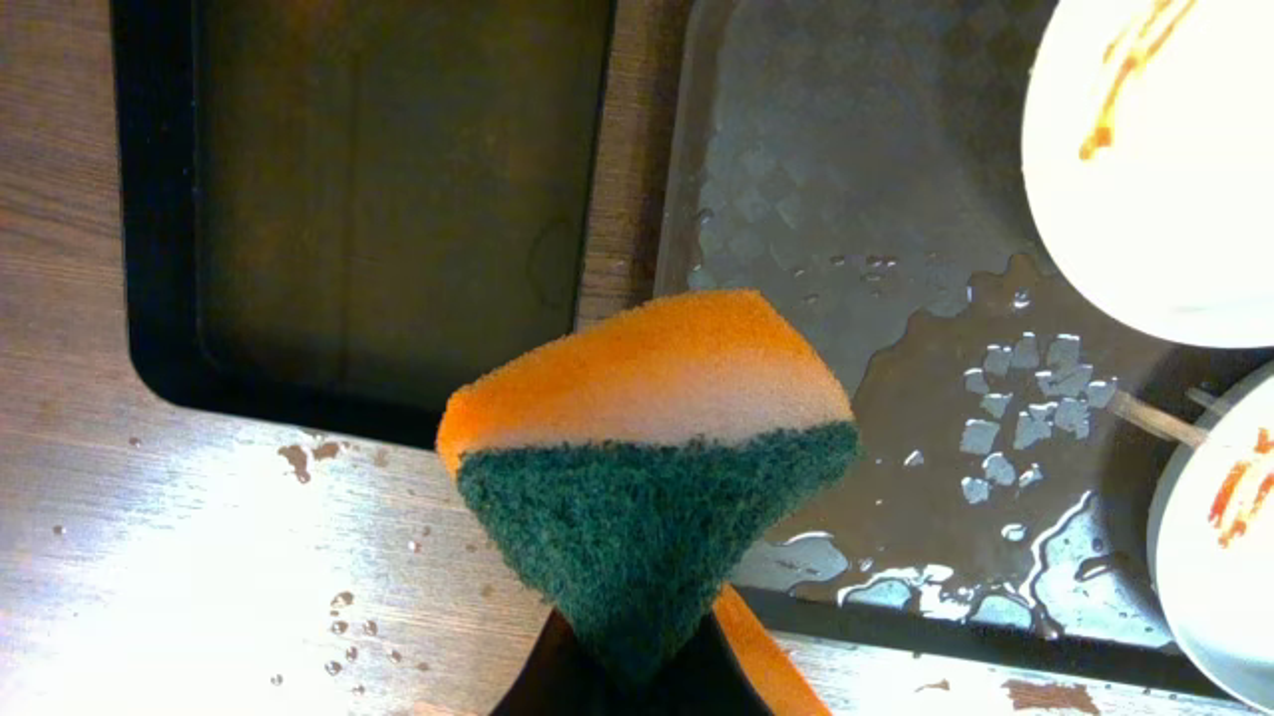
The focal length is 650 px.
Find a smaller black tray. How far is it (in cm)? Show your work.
Position in the image: (359, 199)
Endpoints: (124, 223), (588, 223)
Size in pixels = 588 - 124 = 464 px
Real size ~ 18.8 cm
Depth = focal length * real size / size in pixels = 650 * 18.8 / 464 = 26.3 cm
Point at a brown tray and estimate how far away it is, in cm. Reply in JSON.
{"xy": [837, 199], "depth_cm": 27.1}
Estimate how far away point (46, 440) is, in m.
0.332
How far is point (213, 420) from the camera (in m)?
0.321
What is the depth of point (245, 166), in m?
0.287
